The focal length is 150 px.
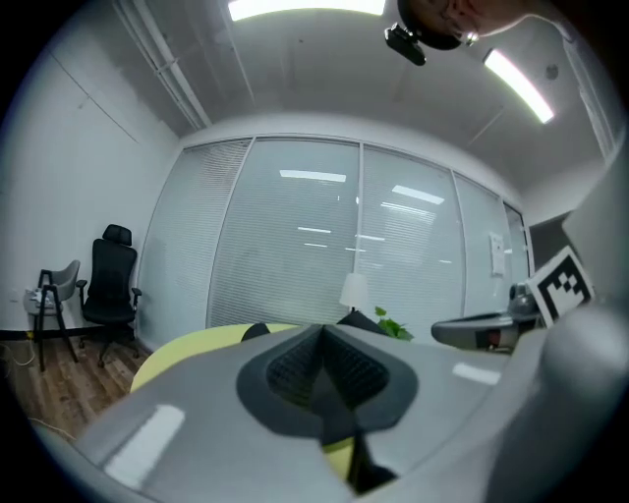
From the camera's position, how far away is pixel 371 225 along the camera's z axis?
1.12 metres

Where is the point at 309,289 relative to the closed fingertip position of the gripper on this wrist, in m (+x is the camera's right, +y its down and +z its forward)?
(-0.062, 0.216, 0.910)

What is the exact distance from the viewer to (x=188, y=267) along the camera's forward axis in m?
1.03

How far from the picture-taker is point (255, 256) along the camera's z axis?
41.80 inches

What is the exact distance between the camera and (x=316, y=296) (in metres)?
1.01

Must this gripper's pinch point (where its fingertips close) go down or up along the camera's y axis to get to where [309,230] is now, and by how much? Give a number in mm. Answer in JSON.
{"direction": "up", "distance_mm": 211}

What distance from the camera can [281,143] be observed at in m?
1.29

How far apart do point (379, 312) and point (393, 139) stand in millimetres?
1770

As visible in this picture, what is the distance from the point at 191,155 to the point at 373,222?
2.22 metres

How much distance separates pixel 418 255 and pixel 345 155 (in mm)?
1122

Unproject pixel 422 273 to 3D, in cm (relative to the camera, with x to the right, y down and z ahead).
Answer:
(85.8, 18.3, 105.4)

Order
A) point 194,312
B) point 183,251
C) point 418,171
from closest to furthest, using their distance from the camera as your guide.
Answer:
1. point 194,312
2. point 183,251
3. point 418,171

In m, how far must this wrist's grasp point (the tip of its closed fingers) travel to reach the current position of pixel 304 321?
0.97

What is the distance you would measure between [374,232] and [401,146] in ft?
3.69

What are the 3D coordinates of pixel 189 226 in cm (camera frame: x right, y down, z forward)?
(-117.8, -22.9, 111.0)

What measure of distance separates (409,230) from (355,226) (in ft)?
1.58

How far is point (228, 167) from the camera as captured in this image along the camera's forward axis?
4.055 feet

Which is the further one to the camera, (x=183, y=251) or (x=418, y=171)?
(x=418, y=171)

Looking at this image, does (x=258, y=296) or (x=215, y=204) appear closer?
(x=258, y=296)

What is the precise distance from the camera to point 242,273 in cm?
103.4

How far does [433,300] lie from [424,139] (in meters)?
1.86

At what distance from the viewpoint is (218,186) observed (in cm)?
119.1

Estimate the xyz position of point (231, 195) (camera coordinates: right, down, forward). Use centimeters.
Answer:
(-75.5, -49.0, 116.2)

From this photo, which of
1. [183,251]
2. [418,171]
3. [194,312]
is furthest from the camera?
[418,171]

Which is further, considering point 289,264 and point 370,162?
point 370,162

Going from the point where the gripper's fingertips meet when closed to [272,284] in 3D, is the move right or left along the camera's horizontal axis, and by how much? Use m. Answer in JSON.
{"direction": "left", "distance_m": 0.324}

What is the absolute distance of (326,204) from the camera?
1.15 metres
